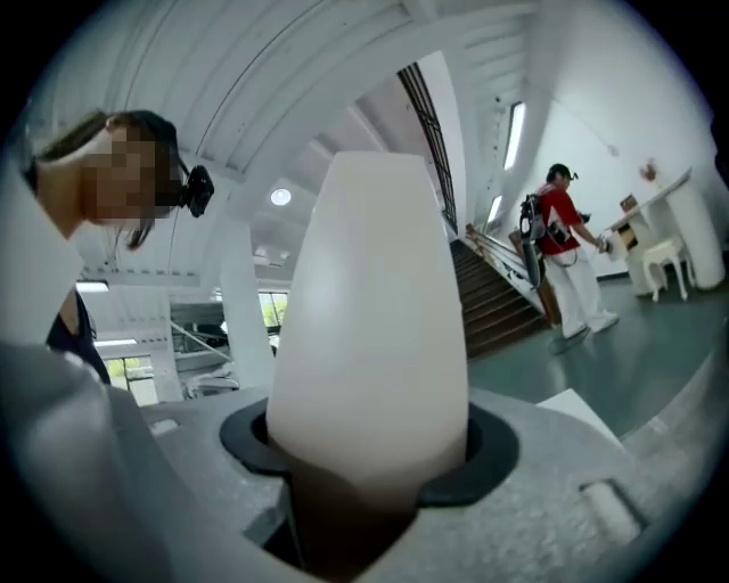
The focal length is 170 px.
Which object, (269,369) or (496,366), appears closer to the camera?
(269,369)

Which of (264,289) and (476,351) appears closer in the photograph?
(476,351)

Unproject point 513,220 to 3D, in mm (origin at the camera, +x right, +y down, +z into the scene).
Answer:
(4011, -2002, 3663)

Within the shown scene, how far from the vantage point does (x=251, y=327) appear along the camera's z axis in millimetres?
1187

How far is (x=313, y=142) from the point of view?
162.88 inches

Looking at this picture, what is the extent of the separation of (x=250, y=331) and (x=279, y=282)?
828.8 centimetres

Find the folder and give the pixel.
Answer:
[370,331]

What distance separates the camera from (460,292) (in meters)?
3.405

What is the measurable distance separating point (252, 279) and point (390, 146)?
6.534 metres

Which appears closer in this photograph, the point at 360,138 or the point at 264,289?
the point at 360,138

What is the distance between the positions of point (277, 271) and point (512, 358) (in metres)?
8.944

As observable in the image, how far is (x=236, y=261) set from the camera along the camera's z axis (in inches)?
51.64

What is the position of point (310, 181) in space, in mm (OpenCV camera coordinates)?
(-2072, -4089, 5477)

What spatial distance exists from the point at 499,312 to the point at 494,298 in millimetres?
360

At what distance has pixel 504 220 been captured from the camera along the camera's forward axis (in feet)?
13.774

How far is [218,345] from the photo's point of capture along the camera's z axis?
3.708 ft

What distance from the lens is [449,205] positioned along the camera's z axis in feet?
15.666

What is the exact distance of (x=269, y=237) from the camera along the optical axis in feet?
21.829
